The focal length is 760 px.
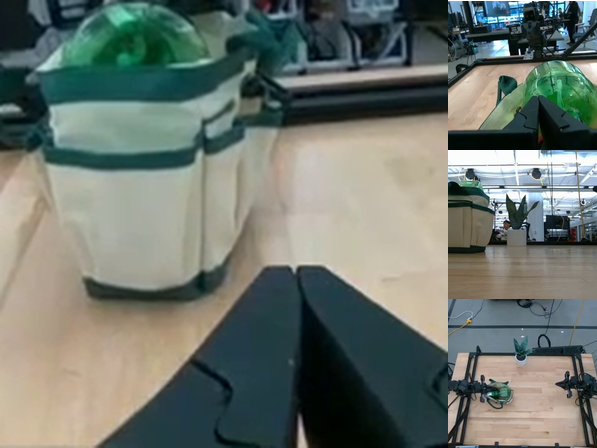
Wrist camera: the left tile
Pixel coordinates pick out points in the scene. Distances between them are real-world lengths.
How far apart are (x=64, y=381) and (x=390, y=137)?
1.369 ft

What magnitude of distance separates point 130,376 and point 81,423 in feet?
0.135

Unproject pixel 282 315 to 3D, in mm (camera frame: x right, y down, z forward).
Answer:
(7, 10, 86)

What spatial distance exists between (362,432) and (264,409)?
0.51 inches

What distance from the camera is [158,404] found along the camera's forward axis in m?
0.067

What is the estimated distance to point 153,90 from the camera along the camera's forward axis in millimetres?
406

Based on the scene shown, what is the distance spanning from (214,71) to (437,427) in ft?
1.213

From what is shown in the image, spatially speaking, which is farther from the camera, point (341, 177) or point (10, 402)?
point (341, 177)

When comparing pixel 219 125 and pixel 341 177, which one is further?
pixel 341 177

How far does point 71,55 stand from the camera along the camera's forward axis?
428 millimetres

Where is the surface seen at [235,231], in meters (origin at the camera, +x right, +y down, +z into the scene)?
(0.007, 0.004, 0.483)

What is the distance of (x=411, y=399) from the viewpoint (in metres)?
0.067

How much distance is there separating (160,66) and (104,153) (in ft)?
0.190

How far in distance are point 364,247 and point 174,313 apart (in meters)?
0.142

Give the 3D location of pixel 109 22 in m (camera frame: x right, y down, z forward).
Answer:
(-0.066, -0.117, 0.429)

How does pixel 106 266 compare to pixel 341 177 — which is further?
pixel 341 177

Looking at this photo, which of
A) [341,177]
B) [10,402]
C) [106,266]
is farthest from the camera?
[341,177]

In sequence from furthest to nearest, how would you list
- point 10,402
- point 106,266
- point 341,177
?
point 341,177, point 106,266, point 10,402

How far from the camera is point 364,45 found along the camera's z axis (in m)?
2.370

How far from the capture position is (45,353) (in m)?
0.429

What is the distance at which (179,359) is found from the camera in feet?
1.360

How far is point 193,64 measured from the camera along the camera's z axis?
407mm

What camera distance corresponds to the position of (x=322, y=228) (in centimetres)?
54.6
